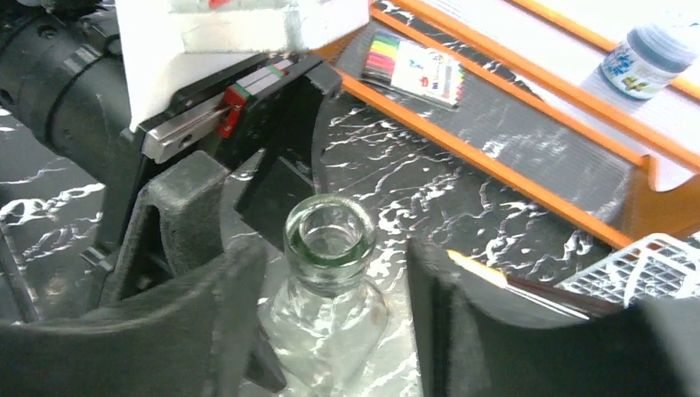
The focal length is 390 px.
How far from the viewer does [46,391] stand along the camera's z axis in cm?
4.5

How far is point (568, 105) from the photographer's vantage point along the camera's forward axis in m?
0.592

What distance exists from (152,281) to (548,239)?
1.507 ft

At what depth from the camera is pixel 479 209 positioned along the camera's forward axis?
0.476 m

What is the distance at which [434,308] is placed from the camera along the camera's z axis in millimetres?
101

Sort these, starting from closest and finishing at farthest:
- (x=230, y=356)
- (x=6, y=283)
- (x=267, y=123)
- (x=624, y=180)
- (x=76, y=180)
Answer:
(x=230, y=356) < (x=267, y=123) < (x=6, y=283) < (x=76, y=180) < (x=624, y=180)

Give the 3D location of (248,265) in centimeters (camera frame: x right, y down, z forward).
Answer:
(-3.1, 2.1, 12.0)

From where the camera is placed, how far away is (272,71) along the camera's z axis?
152 millimetres

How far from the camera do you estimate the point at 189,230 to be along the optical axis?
0.125 metres

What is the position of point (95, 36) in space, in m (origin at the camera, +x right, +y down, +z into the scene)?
(-0.094, -0.060, 0.143)

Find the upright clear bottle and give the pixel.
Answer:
(331, 236)

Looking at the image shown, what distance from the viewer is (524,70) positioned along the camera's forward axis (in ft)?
1.247

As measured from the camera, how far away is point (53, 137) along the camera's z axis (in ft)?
0.480

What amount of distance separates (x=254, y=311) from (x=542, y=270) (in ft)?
1.361

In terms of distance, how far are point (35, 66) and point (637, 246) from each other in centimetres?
41.8

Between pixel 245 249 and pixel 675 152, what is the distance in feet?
1.399

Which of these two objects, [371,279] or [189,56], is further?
[371,279]

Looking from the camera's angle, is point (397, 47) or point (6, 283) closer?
point (6, 283)
